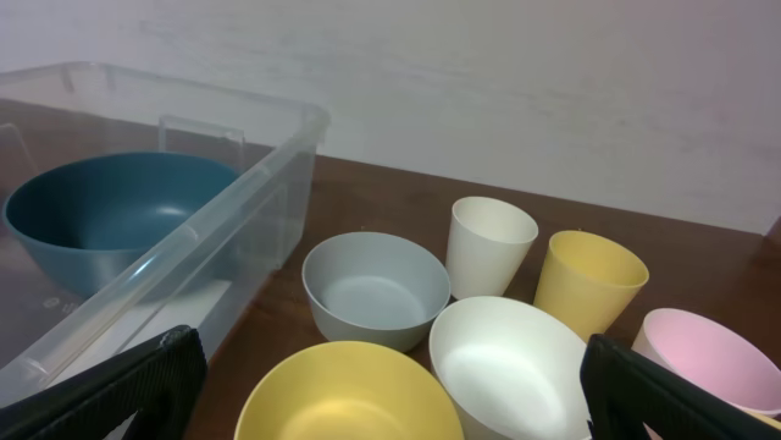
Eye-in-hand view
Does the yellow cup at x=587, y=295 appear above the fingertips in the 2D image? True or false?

true

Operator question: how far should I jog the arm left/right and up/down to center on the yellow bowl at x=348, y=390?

26 millimeters to the left, 142 millimeters down

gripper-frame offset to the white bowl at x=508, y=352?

97 millimeters to the right, 160 millimeters down, 174 millimeters forward

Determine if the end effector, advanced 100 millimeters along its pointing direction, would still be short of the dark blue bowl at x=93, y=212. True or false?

true

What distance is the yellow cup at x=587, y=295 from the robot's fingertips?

255 millimeters

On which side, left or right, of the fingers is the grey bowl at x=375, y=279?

left

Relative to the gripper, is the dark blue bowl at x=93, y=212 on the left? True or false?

true

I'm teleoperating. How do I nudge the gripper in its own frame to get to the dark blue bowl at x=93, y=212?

264 millimeters to the left, 69 millimeters down, 247 millimeters forward

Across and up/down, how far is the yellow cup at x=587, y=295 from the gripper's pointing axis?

151 millimeters to the right, 106 millimeters down

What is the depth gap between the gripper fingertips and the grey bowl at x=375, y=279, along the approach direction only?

250 millimeters

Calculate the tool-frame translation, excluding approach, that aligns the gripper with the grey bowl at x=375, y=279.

13 millimeters to the left, 140 millimeters down

